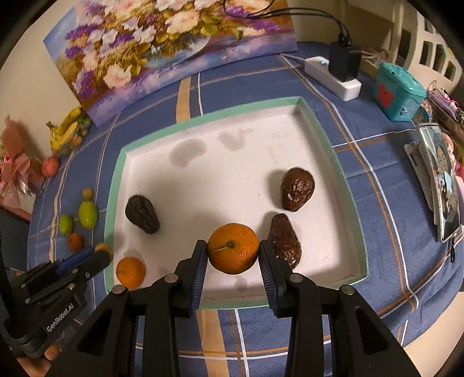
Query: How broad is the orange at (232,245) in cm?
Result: around 3.3 cm
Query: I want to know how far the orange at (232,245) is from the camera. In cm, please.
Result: around 10.5 cm
